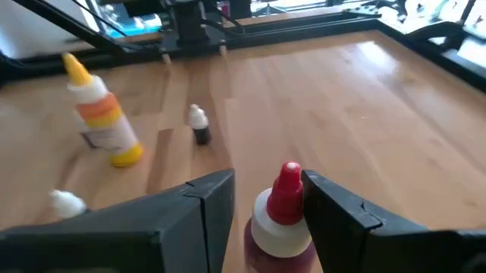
**From the camera, which is not to the right of the other, the tall yellow bottle @ [112, 135] or the red-capped bottle @ [279, 246]?**
the tall yellow bottle

**Does the red-capped bottle @ [279, 246] fall short of being as close to the camera as the tall yellow bottle @ [112, 135]?**
no

**A list sorted from nearest to farthest from the camera puts the tall yellow bottle @ [112, 135] before the red-capped bottle @ [279, 246]. Is that order wrong or correct?**
wrong

**Should someone behind the camera, looking the same way, grab the tall yellow bottle @ [112, 135] with their left or right hand to avoid reaching across their body?**
left

**Scanning this photo from top to bottom, which do you reach first, the red-capped bottle @ [279, 246] or the tall yellow bottle @ [112, 135]?**
the tall yellow bottle

